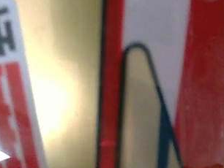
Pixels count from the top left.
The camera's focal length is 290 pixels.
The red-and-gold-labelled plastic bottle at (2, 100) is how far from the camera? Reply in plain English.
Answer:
It's 5.4 cm away.
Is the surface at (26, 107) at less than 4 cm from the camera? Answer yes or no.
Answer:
no
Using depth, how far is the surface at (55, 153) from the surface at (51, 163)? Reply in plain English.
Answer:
About 0.2 cm apart.
